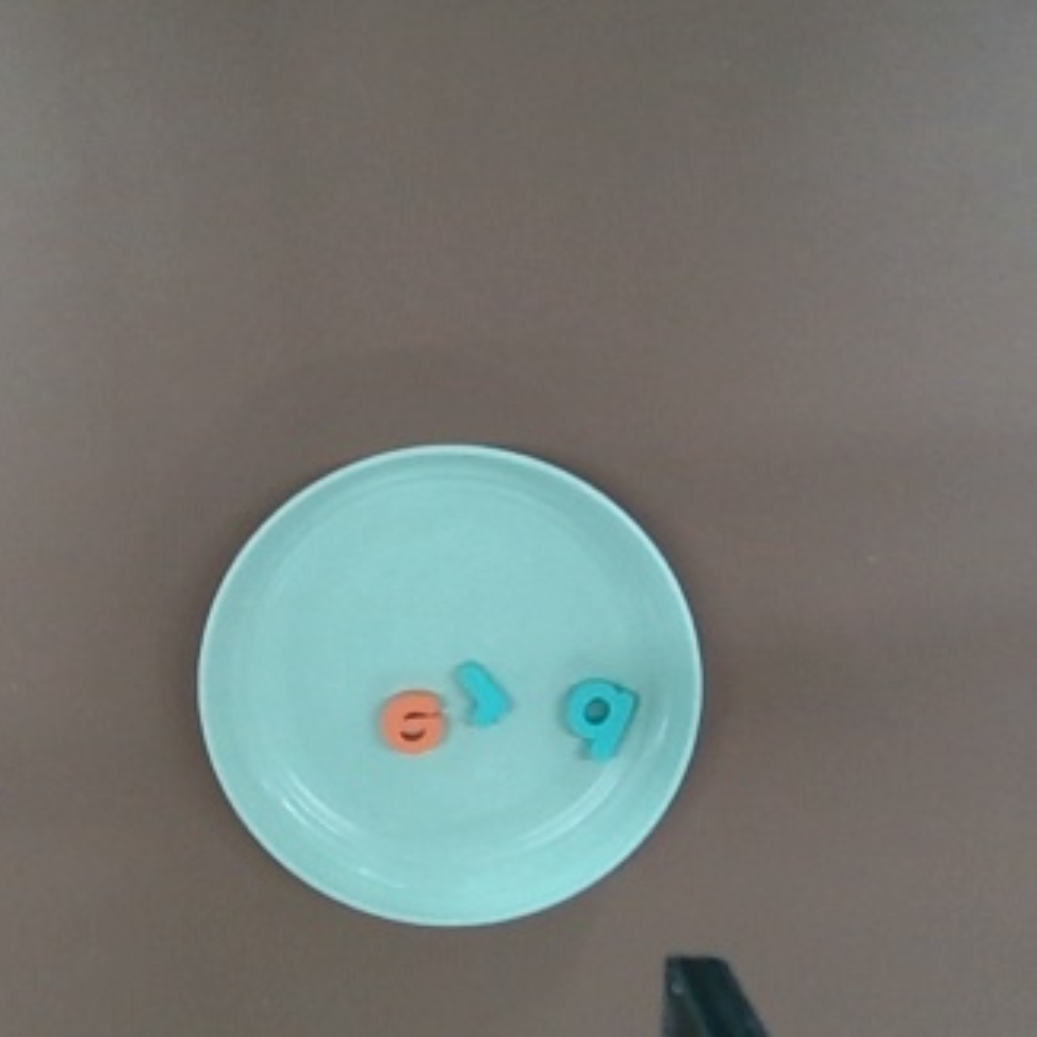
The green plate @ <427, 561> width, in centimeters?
Approx. 20.0 centimeters
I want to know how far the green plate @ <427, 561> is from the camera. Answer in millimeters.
Approx. 499 millimeters
